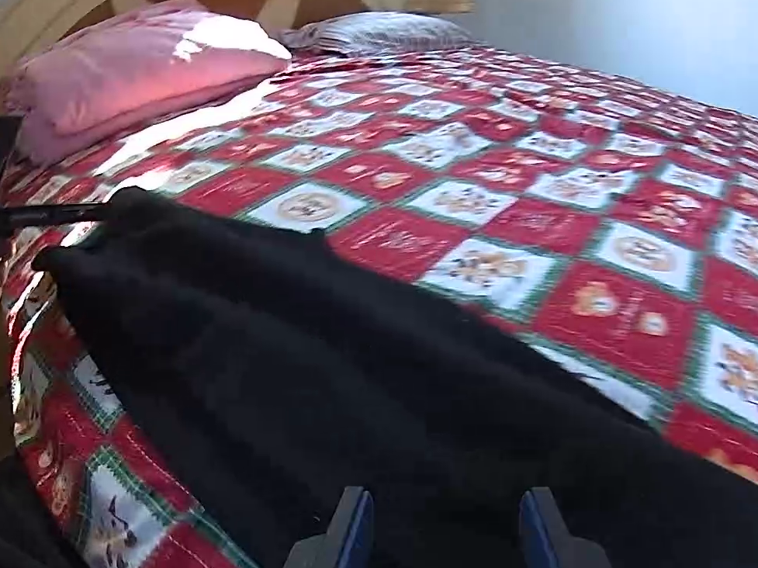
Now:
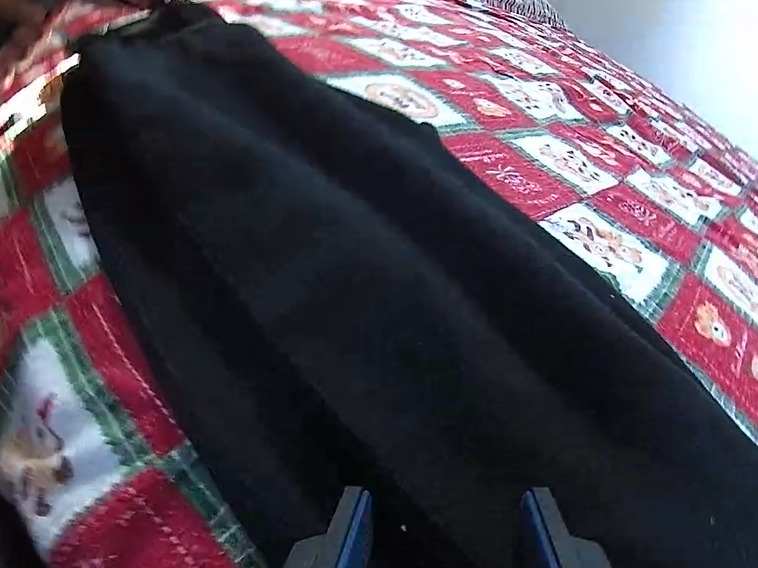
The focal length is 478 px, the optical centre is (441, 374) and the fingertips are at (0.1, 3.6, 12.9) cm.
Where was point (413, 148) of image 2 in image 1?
[308, 261]
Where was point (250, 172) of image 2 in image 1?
[200, 325]
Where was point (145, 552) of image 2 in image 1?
out of view
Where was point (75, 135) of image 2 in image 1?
[79, 322]
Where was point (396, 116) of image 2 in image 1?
[296, 235]
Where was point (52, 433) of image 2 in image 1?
[119, 520]
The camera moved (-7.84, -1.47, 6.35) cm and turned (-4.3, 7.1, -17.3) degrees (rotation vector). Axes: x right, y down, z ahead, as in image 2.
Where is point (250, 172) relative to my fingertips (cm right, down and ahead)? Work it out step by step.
Match in image 1: (200, 325)
Lens distortion: too large to triangulate
Estimated depth ≈ 16.7 cm
Right of the camera ≈ -7.6 cm
Down from the camera ≈ -8.0 cm
Offset = (right, down, depth) − fingertips = (-7.6, -8.0, 16.7) − (0.1, 3.6, 12.9) = (-7.7, -11.6, 3.8) cm
Between the fingers? no
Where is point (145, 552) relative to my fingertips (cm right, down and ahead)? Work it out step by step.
Match in image 1: out of view, so can't triangulate
Estimated depth ≈ 11.1 cm
Right of the camera ≈ -8.5 cm
Down from the camera ≈ 5.1 cm
Offset = (right, down, depth) − fingertips = (-8.5, 5.1, 11.1) − (0.1, 3.6, 12.9) = (-8.6, 1.5, -1.8) cm
Between the fingers? no
